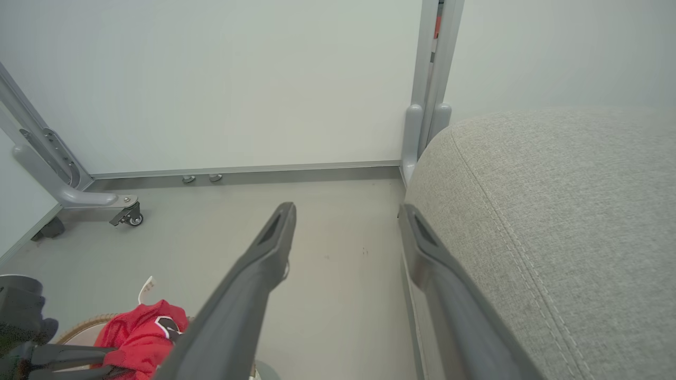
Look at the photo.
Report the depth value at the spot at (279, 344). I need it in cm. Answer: Close to 42.0 cm.
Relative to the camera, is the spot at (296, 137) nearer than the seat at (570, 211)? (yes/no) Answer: no
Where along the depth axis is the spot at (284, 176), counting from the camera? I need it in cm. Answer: About 76.2 cm.
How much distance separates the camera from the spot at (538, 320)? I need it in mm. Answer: Around 152 mm.
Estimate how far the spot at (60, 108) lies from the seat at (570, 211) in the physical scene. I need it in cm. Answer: Somewhere around 93.3 cm.
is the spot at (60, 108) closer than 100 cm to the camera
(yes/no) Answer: yes
